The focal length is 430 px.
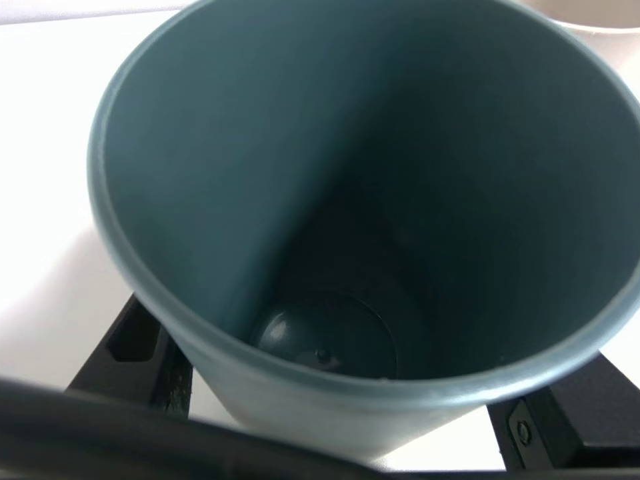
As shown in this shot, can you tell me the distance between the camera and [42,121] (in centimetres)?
20.5

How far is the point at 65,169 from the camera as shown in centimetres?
19.0

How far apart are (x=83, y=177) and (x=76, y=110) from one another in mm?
47

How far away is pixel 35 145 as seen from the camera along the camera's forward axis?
0.196 metres

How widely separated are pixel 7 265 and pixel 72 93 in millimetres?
104

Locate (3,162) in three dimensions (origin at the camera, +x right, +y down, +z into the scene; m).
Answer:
(-0.149, -0.036, 0.189)

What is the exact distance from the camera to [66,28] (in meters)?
0.247

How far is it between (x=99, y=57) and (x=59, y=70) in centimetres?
2.3

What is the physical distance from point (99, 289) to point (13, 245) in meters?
0.044

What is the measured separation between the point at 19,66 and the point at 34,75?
0.014 metres

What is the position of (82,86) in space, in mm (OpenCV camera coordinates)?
(-128, -83, 221)

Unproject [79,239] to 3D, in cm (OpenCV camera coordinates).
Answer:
(-10.0, 0.0, 17.2)

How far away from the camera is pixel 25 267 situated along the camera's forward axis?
0.162m

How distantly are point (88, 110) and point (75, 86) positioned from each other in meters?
0.022

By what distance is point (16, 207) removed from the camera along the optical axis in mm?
177

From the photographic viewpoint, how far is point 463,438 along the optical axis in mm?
149

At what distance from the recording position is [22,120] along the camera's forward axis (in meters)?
0.204

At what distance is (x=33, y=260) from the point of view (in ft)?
0.539
